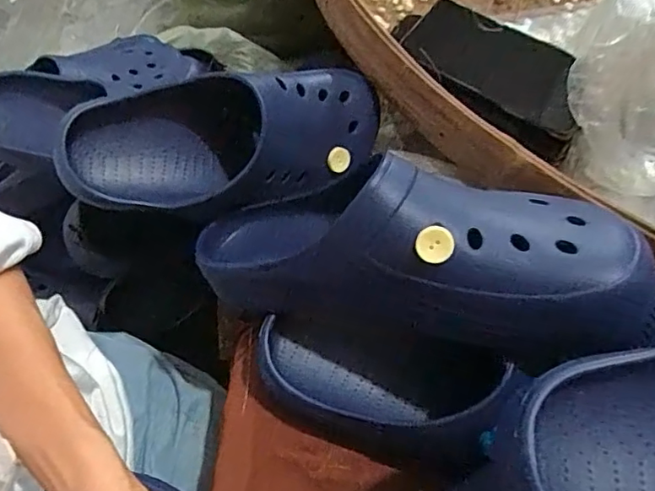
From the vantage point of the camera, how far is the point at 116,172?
1.345 ft

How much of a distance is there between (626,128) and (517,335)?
0.23 meters

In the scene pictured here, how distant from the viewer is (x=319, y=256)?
13.93 inches

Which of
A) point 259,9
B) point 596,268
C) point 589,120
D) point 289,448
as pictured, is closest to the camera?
point 596,268

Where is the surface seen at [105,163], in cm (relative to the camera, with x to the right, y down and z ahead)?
(-16.4, -6.1, 40.6)

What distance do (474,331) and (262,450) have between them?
181 mm

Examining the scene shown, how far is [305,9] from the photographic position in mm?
1272

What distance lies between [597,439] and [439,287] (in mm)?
108

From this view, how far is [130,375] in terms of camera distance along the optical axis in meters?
0.52

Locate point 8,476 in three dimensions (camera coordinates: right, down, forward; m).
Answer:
(-0.169, 0.122, 0.288)

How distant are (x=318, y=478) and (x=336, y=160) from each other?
0.24 metres

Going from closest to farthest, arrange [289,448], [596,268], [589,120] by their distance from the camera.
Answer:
[596,268] < [289,448] < [589,120]

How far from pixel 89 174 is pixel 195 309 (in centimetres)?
24.6

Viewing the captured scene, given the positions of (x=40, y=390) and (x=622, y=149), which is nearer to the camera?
(x=40, y=390)

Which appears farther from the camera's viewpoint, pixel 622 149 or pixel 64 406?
pixel 622 149

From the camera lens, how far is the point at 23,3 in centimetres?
164.7

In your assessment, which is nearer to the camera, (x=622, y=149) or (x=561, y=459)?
(x=561, y=459)

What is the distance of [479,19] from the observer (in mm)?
531

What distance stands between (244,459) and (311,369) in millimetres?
82

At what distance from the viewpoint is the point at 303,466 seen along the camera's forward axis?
404mm

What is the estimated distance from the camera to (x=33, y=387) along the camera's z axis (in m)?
0.31

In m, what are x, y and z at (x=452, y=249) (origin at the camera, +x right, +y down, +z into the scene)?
(0.068, 0.002, 0.313)

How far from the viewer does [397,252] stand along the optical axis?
32.7 centimetres
